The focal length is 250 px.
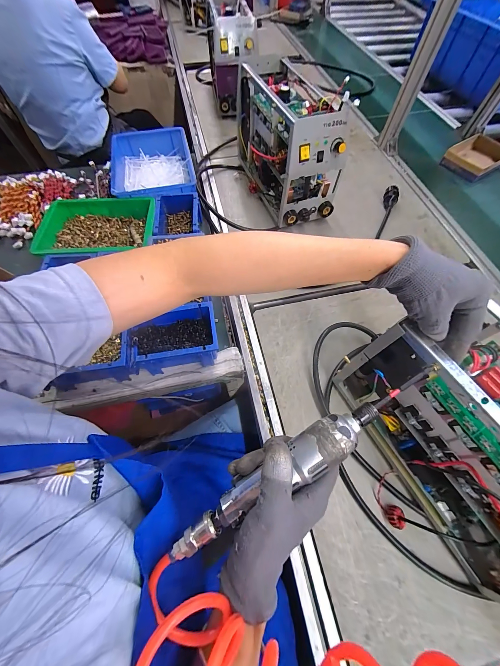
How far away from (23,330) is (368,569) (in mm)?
524

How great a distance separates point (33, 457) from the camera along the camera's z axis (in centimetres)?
19.4

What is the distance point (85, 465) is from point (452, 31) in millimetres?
1885

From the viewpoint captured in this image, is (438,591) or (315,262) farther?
(438,591)

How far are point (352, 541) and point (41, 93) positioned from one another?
5.332 ft

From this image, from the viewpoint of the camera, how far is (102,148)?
1.028 meters

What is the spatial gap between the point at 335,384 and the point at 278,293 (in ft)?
0.769

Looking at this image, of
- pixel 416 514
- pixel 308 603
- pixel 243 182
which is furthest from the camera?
pixel 243 182

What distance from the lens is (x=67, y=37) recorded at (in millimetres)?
825

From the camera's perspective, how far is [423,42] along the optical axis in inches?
25.87

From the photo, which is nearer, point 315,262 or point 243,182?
point 315,262

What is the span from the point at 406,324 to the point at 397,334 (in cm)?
1.6

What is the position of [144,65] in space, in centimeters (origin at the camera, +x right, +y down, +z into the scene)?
(-50.6, -128.0, 118.5)

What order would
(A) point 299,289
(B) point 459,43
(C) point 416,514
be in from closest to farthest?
(C) point 416,514
(A) point 299,289
(B) point 459,43

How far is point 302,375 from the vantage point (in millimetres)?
501

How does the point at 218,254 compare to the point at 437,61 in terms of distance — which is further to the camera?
the point at 437,61

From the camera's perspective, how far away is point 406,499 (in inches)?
15.70

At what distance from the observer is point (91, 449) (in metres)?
0.239

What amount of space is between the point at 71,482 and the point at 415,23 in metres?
2.792

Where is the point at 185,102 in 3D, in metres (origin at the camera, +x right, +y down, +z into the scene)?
(-0.282, -1.001, 1.073)

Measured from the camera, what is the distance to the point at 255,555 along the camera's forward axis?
205 mm

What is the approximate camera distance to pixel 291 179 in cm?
55.8

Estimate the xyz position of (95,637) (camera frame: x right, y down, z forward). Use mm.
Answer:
(-103, 202, 164)
